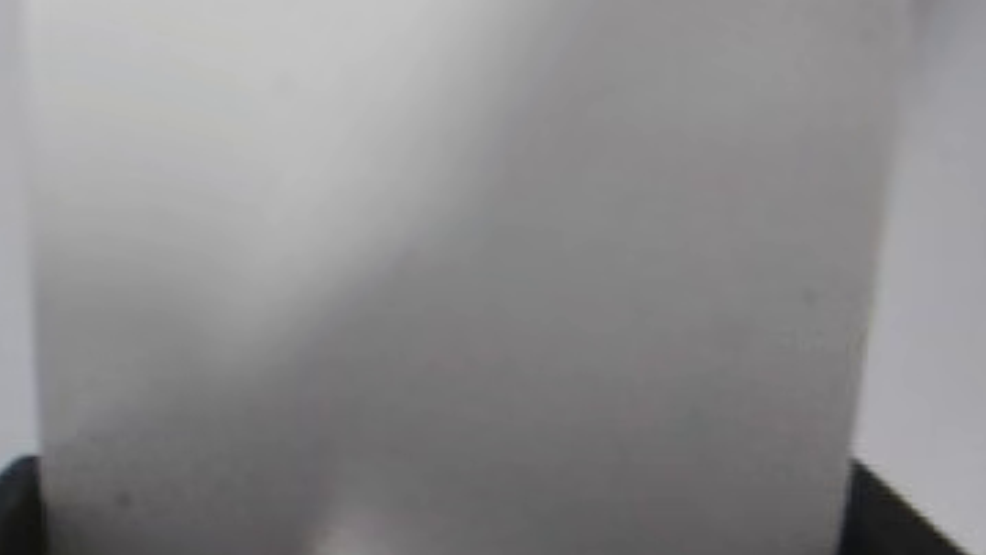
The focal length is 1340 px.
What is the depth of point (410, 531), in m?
0.105
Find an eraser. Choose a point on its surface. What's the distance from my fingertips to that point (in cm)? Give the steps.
Where the fingertips would meet: pixel (421, 538), depth ≈ 12.1 cm
Eraser: pixel (457, 278), depth ≈ 9.9 cm
Ahead = object depth − fingertip depth = 9.9 − 12.1 = -2.2 cm
Right of the fingertips ≈ 0.3 cm
Down from the fingertips ≈ -2.4 cm
Total distance = √(ahead² + right² + down²) = √((-2.2)² + 0.3² + (-2.4)²) = 3.3 cm
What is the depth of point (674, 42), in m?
0.092
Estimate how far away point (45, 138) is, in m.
0.098
